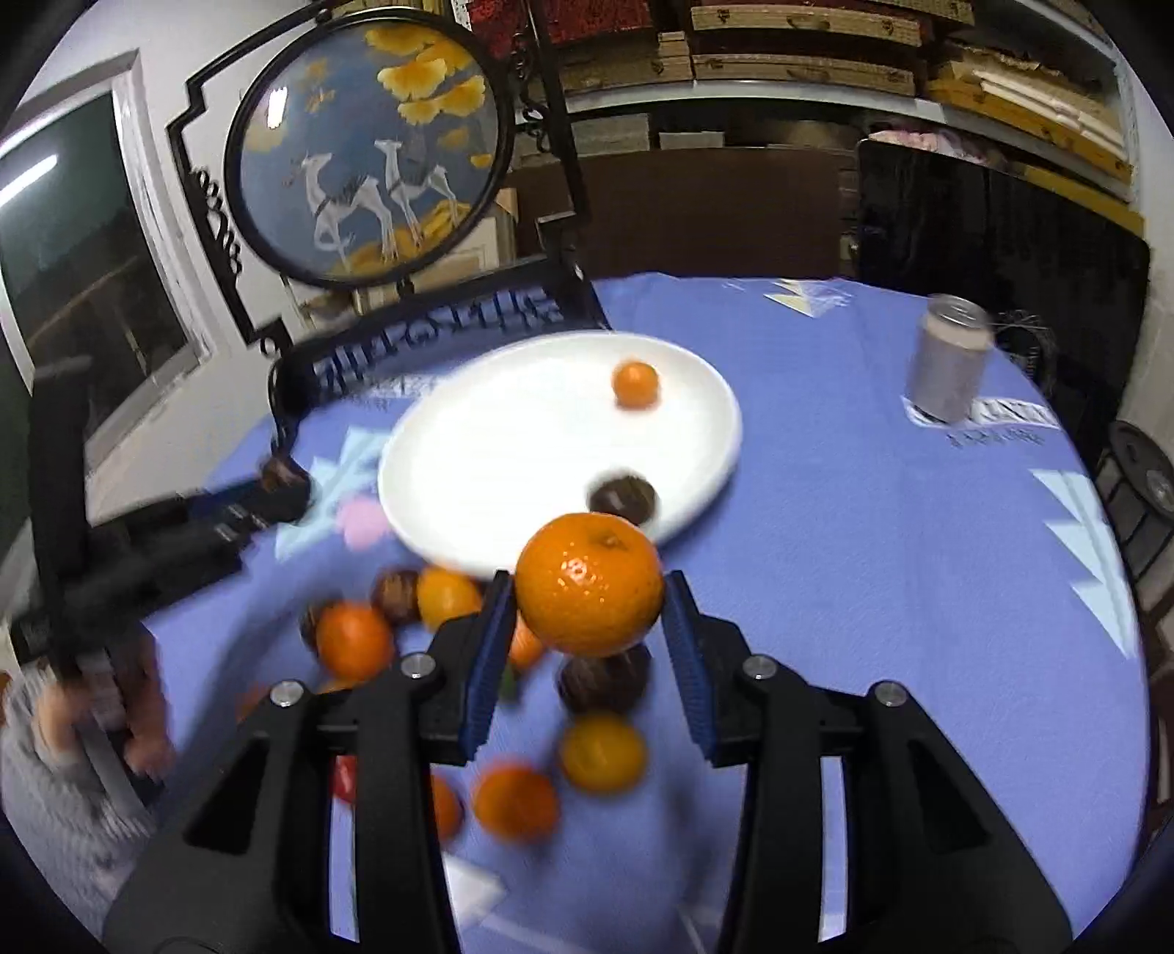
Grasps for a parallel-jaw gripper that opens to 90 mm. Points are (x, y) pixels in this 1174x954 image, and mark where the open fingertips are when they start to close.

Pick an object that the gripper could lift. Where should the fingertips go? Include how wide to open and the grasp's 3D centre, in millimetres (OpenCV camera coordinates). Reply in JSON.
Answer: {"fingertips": [[511, 727], [541, 885]], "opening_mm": 80, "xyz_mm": [-28, 148, 154]}

